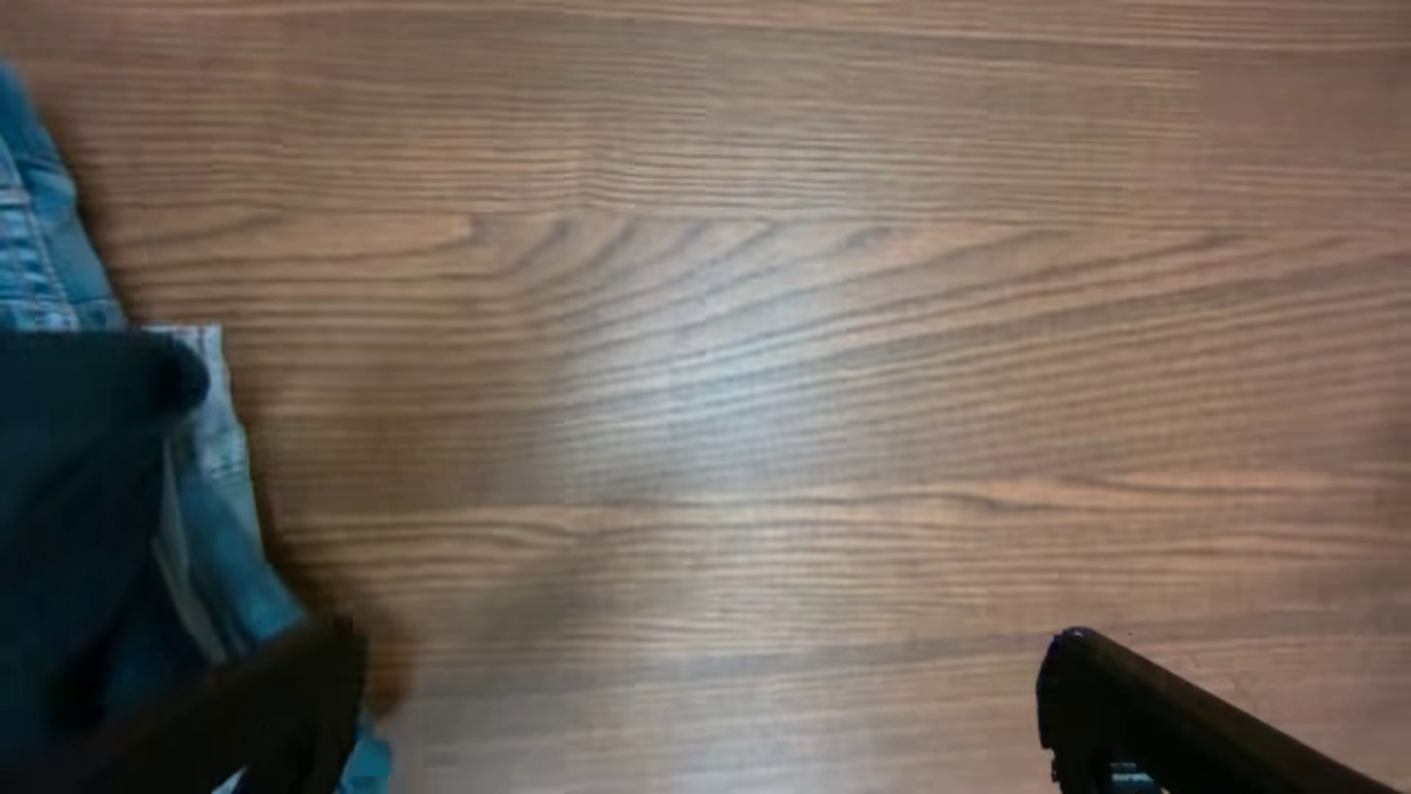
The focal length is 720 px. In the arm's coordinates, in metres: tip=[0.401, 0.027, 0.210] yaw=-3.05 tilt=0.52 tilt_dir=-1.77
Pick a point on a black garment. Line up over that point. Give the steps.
Black garment: at (100, 389)
Spot straight below the gripper: (622, 499)
Gap right in the picture ≈ -0.119 m
Gap up in the picture ≈ 0.037 m
Picture right, in the arm's axes = (cos(yaw), sin(yaw)) = (cos(-3.05), sin(-3.05)) = (-0.996, -0.091)
Picture up, in the arm's axes = (-sin(yaw), cos(yaw)) = (0.091, -0.996)
Move = gap right * picture right + gap up * picture up = -0.119 * (-0.996, -0.091) + 0.037 * (0.091, -0.996) = (0.122, -0.026) m
Goal = tip + move = (0.401, 0.027) + (0.122, -0.026) = (0.523, 0.001) m
Length of the move = sqrt(0.122^2 + (-0.026)^2) = 0.125 m
Lined up already (within 0.02 m)? 0.125 >= 0.02, so no
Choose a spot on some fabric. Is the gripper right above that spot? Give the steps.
Fabric: at (232, 603)
Spot straight below the gripper: (622, 499)
Gap right in the picture ≈ -0.137 m
Gap up in the picture ≈ -0.033 m
Picture right, in the arm's axes = (cos(yaw), sin(yaw)) = (cos(-3.05), sin(-3.05)) = (-0.996, -0.091)
Picture up, in the arm's axes = (-sin(yaw), cos(yaw)) = (0.091, -0.996)
Move = gap right * picture right + gap up * picture up = -0.137 * (-0.996, -0.091) + (-0.033) * (0.091, -0.996) = (0.133, 0.045) m
Goal = tip + move = (0.401, 0.027) + (0.133, 0.045) = (0.534, 0.072) m
Length of the move = sqrt(0.133^2 + 0.045^2) = 0.140 m
Lined up (within 0.02 m)? 0.140 >= 0.02, so no
